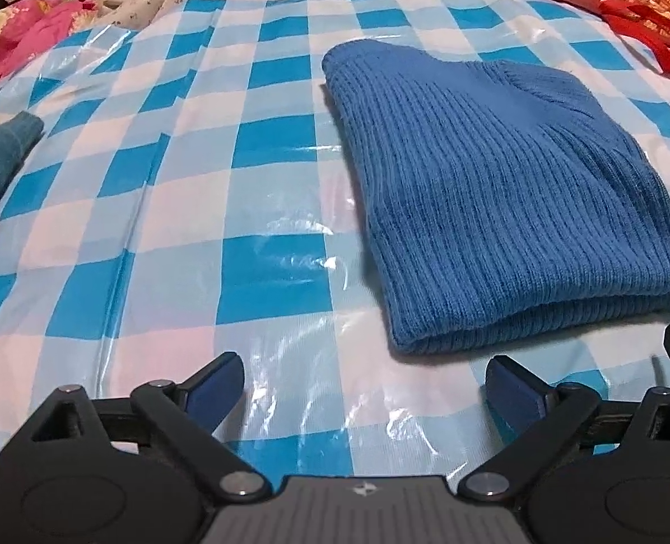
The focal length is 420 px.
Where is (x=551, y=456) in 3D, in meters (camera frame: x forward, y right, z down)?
(0.064, 0.039, 0.034)

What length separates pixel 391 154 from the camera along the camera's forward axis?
7.89 inches

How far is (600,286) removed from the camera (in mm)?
153

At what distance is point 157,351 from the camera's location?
184mm

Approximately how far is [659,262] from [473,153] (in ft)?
0.35

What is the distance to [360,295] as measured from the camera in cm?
19.4

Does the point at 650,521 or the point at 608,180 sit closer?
the point at 650,521

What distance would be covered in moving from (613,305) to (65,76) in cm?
62.3

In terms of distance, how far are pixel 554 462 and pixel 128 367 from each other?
180 mm

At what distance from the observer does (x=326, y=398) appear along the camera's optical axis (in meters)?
0.16

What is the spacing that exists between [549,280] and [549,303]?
1.6cm

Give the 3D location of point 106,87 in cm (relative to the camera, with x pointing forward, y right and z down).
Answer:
(37.1, -25.2, -19.7)

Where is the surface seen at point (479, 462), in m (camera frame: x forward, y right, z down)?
(0.136, 0.052, 0.071)

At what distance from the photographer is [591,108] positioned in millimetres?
214

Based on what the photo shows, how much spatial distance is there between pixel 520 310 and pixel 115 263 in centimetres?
21.5

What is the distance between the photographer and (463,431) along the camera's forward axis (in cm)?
14.6

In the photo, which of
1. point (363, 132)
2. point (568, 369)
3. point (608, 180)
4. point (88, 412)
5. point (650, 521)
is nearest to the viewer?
point (650, 521)

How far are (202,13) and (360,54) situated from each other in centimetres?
31.0

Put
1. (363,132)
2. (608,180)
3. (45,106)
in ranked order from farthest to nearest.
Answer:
(45,106) → (363,132) → (608,180)

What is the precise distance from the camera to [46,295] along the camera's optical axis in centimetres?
21.0

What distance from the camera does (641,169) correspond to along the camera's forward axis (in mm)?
173

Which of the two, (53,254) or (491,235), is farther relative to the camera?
(53,254)

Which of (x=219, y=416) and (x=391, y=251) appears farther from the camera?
(x=391, y=251)
